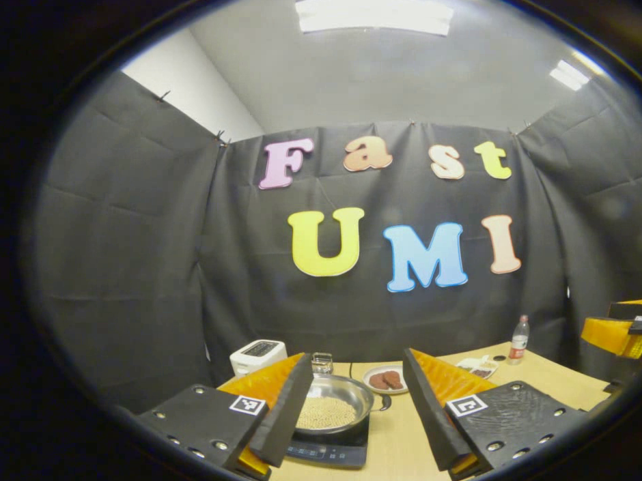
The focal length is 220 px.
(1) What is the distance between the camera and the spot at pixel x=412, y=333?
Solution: Around 58.8 centimetres
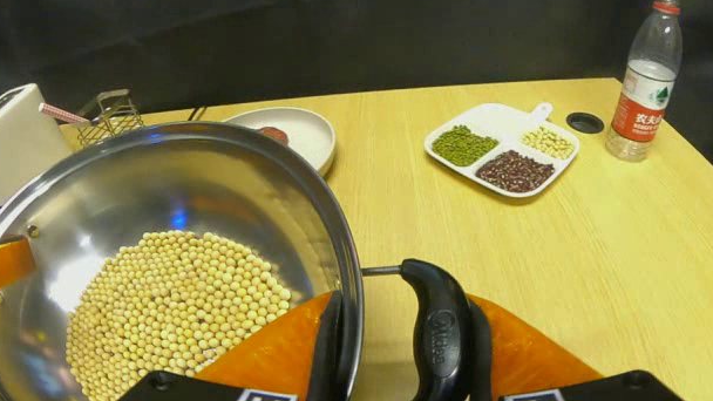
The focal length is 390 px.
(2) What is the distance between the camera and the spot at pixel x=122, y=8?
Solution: Around 50.6 centimetres
